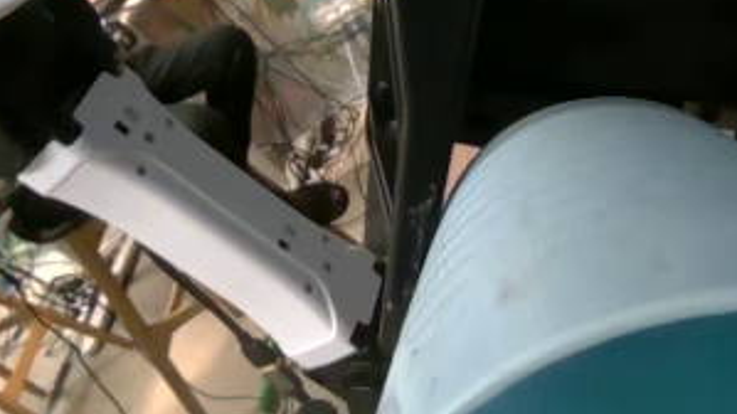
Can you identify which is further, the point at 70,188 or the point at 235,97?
the point at 235,97

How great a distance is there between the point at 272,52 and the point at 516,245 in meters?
2.668

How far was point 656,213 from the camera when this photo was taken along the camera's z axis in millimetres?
79

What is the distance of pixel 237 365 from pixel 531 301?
2277 mm

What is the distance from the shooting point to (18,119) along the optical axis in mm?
357

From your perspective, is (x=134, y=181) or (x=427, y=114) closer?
(x=427, y=114)

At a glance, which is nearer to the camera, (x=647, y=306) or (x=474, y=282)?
(x=647, y=306)

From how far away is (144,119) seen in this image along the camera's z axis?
40.3 centimetres

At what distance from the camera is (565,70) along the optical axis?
16.7 centimetres

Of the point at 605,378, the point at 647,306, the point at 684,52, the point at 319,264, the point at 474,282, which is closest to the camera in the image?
the point at 647,306

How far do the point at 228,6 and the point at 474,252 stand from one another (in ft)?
8.620

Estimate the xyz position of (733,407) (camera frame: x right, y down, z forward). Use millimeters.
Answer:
(54, 29, 120)

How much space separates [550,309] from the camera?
0.222ft

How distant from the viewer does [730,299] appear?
61mm

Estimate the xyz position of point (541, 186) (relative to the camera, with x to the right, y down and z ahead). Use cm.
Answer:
(2.1, -0.3, 9.8)

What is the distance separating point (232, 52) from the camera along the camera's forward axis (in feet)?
5.174

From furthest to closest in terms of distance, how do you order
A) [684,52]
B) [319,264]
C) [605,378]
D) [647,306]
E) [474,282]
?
[319,264] → [684,52] → [605,378] → [474,282] → [647,306]

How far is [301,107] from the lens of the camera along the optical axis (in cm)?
279.4

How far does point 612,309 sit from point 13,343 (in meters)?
2.911

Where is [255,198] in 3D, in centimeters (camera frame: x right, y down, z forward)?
(-6.2, -0.5, 43.5)

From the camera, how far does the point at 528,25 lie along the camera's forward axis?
162 mm

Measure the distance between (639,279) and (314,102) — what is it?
2.745m

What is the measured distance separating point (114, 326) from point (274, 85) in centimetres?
104.2
